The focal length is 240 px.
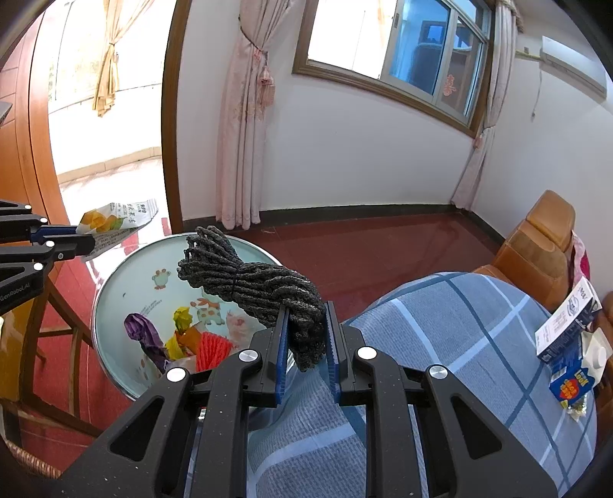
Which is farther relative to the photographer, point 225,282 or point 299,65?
point 299,65

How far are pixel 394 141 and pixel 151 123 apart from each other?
2.42 metres

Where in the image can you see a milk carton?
(567, 326)

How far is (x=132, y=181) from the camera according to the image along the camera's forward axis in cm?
165.4

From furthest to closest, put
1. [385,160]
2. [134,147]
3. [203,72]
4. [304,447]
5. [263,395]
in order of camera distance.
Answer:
1. [134,147]
2. [385,160]
3. [203,72]
4. [304,447]
5. [263,395]

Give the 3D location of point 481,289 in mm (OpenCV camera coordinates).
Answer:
(265, 57, 276)

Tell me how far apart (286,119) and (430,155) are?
3.970ft

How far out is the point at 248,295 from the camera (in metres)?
0.14

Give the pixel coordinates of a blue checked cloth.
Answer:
(459, 333)

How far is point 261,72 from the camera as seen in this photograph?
70.8 cm

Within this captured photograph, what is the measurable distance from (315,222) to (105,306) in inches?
54.71

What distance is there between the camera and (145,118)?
6.006 ft

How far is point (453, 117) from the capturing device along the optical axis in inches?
56.56

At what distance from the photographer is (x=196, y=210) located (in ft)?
3.61

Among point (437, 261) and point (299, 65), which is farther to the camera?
point (437, 261)

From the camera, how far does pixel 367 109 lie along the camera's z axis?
1.12m

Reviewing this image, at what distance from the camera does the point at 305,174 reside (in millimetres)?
1258

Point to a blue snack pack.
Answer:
(571, 387)

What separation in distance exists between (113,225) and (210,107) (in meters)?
0.91

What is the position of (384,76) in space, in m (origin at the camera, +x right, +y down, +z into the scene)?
(0.482, -1.040, 1.056)
